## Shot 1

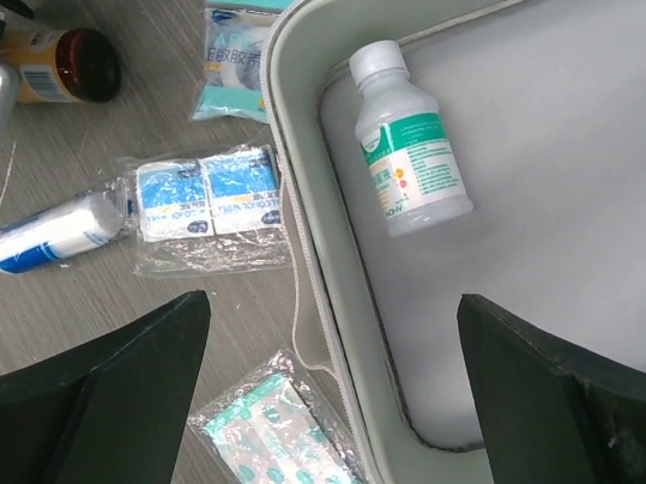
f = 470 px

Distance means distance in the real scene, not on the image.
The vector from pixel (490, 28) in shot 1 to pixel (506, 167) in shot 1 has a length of 3.1 inches.
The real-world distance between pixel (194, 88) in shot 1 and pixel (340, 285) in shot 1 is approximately 7.1 inches.
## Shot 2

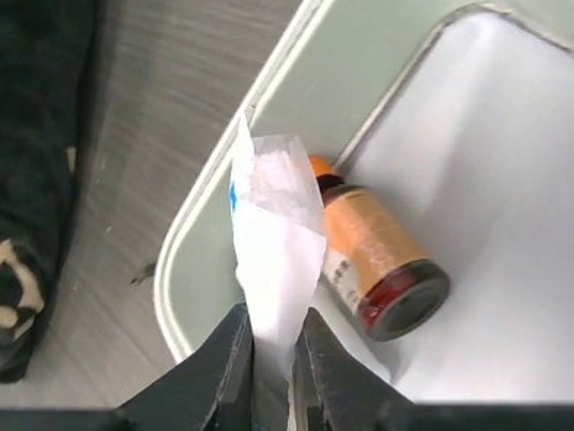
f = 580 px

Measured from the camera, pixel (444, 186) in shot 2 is 11.1 inches away.
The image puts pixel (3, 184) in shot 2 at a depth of 19.4 inches.
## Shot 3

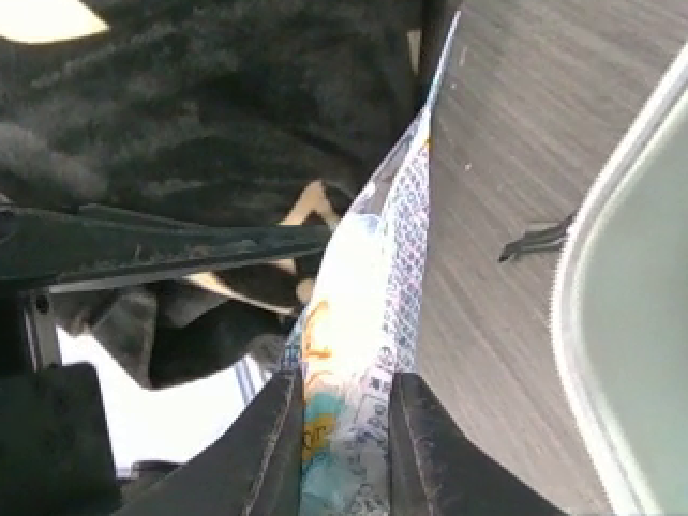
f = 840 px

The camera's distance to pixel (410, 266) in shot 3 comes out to 6.0 inches.
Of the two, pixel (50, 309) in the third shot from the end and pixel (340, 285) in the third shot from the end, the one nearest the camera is pixel (340, 285) in the third shot from the end.
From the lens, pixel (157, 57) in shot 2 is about 19.7 inches away.
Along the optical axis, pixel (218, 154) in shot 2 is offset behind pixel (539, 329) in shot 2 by 1.7 inches.
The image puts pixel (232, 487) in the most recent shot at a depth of 3.5 inches.
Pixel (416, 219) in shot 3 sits 6.2 inches from the camera.
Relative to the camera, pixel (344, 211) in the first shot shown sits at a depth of 11.0 inches.
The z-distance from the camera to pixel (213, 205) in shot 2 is 11.5 inches.
